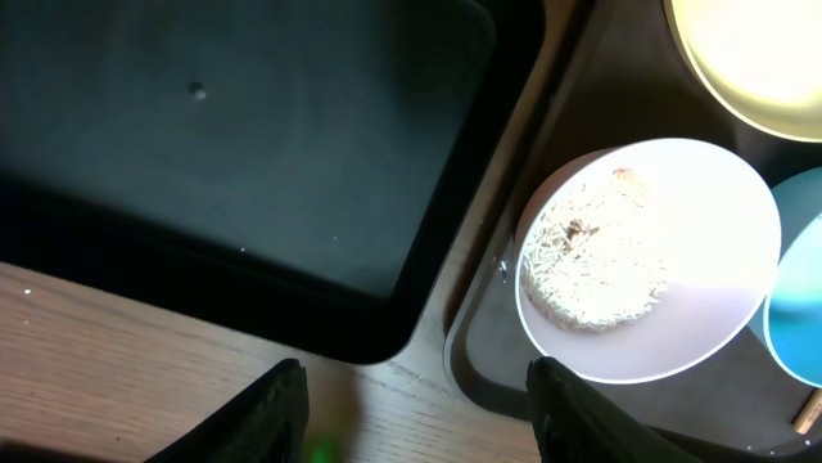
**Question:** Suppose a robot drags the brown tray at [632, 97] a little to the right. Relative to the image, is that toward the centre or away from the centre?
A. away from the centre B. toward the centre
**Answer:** A

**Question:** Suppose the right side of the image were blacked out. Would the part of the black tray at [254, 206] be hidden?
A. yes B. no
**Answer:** B

